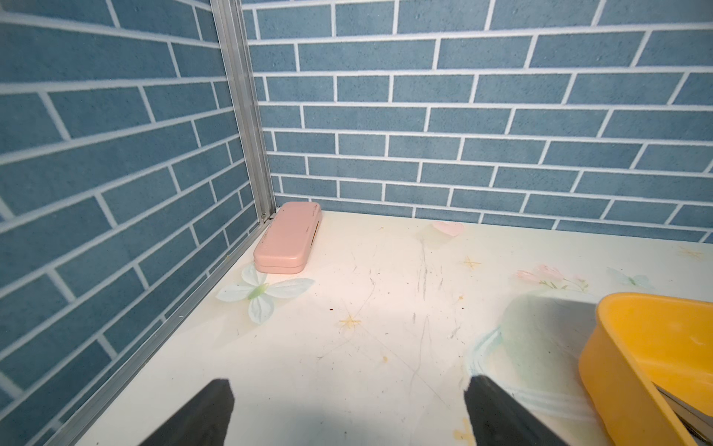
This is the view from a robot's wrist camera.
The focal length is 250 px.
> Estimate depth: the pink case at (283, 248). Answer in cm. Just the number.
33.9
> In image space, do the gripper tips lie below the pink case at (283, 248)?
yes
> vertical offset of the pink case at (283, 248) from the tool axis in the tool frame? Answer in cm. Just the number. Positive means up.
-8.1
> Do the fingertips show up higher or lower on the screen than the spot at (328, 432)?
higher
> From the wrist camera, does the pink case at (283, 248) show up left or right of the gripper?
left
